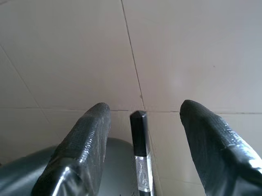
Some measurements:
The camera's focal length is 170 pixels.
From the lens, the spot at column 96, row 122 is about three inches away.
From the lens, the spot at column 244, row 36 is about eight inches away.
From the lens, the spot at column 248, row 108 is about ten inches away.
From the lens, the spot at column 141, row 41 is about nine inches away.
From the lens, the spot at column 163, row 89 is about eleven inches away.
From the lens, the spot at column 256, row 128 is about eleven inches away.
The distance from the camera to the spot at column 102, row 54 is ten inches.
